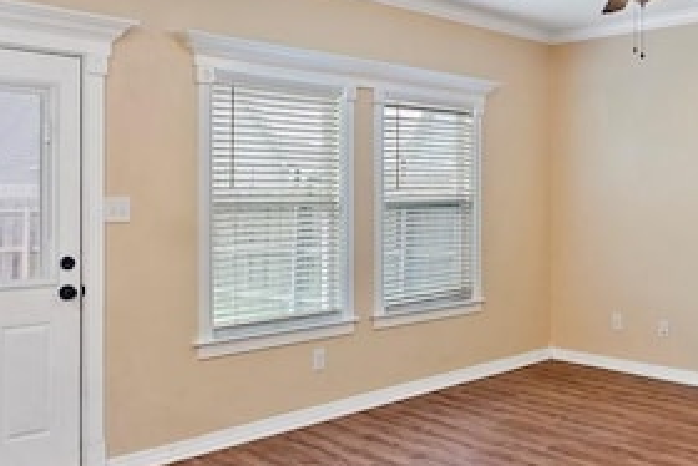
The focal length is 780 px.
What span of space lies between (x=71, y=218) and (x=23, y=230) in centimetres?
20

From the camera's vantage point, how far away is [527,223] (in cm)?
613

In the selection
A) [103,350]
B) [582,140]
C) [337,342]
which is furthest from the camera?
[582,140]

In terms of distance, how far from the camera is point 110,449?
4.12 metres

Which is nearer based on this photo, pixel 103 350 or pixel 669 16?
pixel 103 350

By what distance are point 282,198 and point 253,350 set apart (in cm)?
89

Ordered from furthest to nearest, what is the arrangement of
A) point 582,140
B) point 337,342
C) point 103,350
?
point 582,140 → point 337,342 → point 103,350

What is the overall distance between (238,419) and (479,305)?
6.78 ft

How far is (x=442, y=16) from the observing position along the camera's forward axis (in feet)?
17.7

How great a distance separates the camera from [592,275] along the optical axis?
6.01 metres

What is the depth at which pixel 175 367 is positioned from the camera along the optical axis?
433 cm

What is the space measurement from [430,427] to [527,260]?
78.0 inches

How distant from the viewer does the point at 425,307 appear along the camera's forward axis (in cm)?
547

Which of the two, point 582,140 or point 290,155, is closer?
point 290,155

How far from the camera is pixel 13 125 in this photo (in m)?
3.80

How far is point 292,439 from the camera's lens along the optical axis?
15.0ft

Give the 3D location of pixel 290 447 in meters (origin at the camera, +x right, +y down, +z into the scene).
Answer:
(-0.29, 1.17, 4.46)

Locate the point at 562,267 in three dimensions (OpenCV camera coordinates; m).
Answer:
(1.76, 0.29, 6.24)

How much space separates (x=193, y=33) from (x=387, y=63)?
1.36 meters

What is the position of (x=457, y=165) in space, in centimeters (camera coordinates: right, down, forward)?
(81, -49, 565)

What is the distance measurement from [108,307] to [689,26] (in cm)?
417

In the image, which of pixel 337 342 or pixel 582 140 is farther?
pixel 582 140

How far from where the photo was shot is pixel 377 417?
494 centimetres
